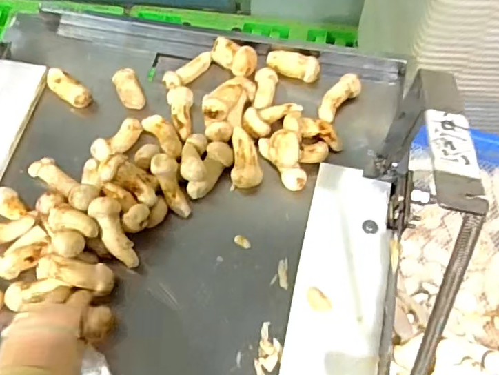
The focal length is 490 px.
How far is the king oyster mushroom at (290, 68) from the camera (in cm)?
67.2
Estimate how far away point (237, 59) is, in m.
0.656
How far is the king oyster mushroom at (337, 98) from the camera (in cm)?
64.3
